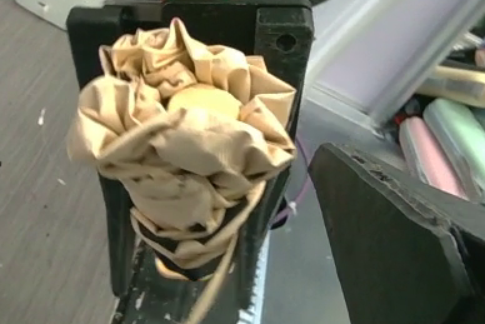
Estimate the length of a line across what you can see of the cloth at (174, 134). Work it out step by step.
True size ≈ 5.9 cm
Endpoints: (130, 195), (237, 50)
Size in pixels = √((237 − 130)² + (195 − 50)²) = 180 px
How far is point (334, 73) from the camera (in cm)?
86.7
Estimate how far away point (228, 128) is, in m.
0.15
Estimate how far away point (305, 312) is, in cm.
55.3
